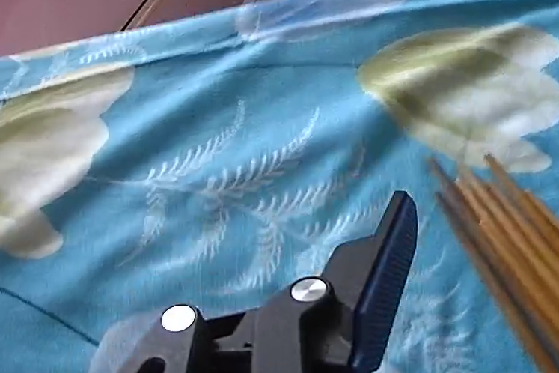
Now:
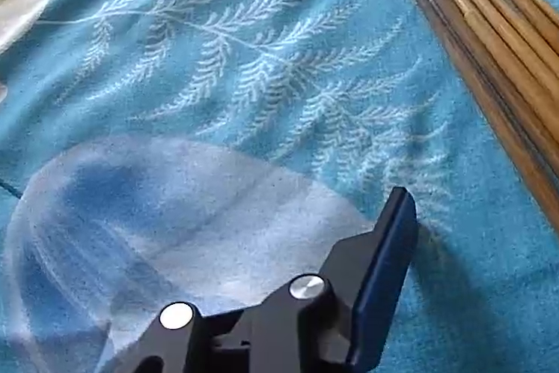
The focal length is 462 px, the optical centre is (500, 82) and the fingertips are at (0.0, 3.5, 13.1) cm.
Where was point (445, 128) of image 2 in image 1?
[467, 312]
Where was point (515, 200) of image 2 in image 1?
[521, 366]
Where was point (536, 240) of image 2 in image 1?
out of view
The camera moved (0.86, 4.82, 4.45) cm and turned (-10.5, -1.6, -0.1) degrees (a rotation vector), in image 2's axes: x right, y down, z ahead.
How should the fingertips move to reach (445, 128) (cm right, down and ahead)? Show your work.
Same point in image 1: (467, 312)
Lens distortion: too large to triangulate
Estimated depth ≈ 14.6 cm
Right of the camera = (x - centre x) * depth / focal length = (445 - 500) * 14.6 / 462 = -1.7 cm
Down from the camera = (y - centre y) * depth / focal length = (128 - 82) * 14.6 / 462 = 1.5 cm
Offset = (right, down, depth) - fingertips = (-1.7, 1.5, 14.6) - (0.0, 3.5, 13.1) = (-1.7, -2.0, 1.5) cm
Would the fingertips close on that exact spot? no
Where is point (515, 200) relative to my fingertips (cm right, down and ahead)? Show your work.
Same point in image 1: (521, 366)
Lens distortion: too large to triangulate
Estimated depth ≈ 13.4 cm
Right of the camera = (x - centre x) * depth / focal length = (515 - 500) * 13.4 / 462 = 0.4 cm
Down from the camera = (y - centre y) * depth / focal length = (200 - 82) * 13.4 / 462 = 3.4 cm
Offset = (right, down, depth) - fingertips = (0.4, 3.4, 13.4) - (0.0, 3.5, 13.1) = (0.4, -0.1, 0.3) cm
Would the fingertips close on that exact spot? yes
